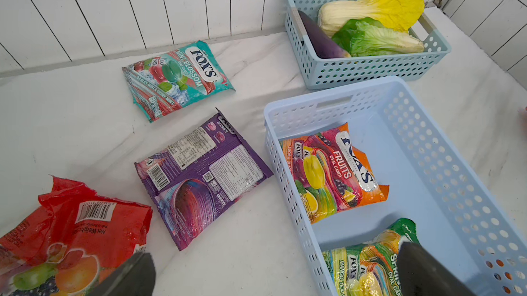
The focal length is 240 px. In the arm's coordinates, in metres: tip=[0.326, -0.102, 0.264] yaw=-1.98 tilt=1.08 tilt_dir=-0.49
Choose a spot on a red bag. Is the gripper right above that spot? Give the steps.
Red bag: pixel (41, 268)
Going straight down, the gripper lands at: (234, 288)
Error right in the picture ≈ -0.191 m
Error up in the picture ≈ 0.014 m
Picture right, in the arm's axes = (cos(yaw), sin(yaw)) = (cos(-1.98), sin(-1.98)) = (-0.398, -0.917)
Picture up, in the arm's axes = (-sin(yaw), cos(yaw)) = (0.917, -0.398)
Move = error right × picture right + error up × picture up = -0.191 × (-0.398, -0.917) + 0.014 × (0.917, -0.398) = (0.089, 0.170) m
Goal = tip + move = (0.326, -0.102) + (0.089, 0.170) = (0.415, 0.068) m
Length of the move = √(0.089² + 0.170²) = 0.192 m
Lined up (within 0.02 m)? 0.192 ≥ 0.02, so no
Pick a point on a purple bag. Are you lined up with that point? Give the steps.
Purple bag: pixel (195, 178)
Going straight down, the gripper lands at: (234, 288)
Error right in the picture ≈ -0.062 m
Error up in the picture ≈ 0.119 m
Picture right, in the arm's axes = (cos(yaw), sin(yaw)) = (cos(-1.98), sin(-1.98)) = (-0.398, -0.917)
Picture up, in the arm's axes = (-sin(yaw), cos(yaw)) = (0.917, -0.398)
Move = error right × picture right + error up × picture up = -0.062 × (-0.398, -0.917) + 0.119 × (0.917, -0.398) = (0.134, 0.009) m
Goal = tip + move = (0.326, -0.102) + (0.134, 0.009) = (0.460, -0.093) m
Length of the move = √(0.134² + 0.009²) = 0.134 m
Lined up (within 0.02 m)? 0.134 ≥ 0.02, so no
